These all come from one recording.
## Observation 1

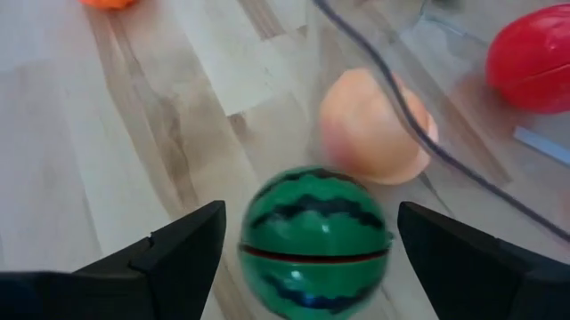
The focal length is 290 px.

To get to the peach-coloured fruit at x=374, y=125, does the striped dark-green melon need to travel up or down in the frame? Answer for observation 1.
Up.

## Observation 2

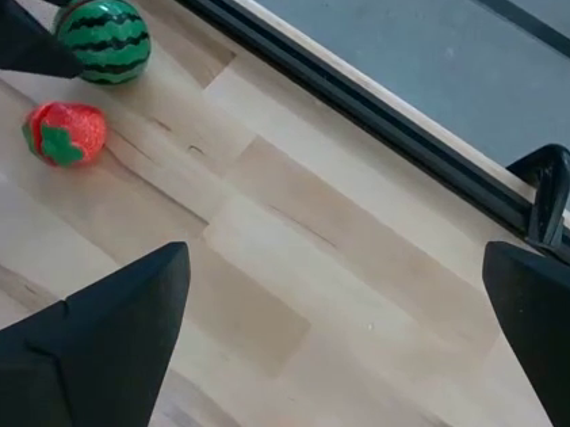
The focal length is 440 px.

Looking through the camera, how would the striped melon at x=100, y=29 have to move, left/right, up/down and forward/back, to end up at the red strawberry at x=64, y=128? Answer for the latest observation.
Left by 0.7 inches; down by 2.6 inches; back by 0.3 inches.

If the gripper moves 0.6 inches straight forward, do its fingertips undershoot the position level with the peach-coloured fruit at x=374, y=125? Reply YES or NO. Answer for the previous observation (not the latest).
YES.

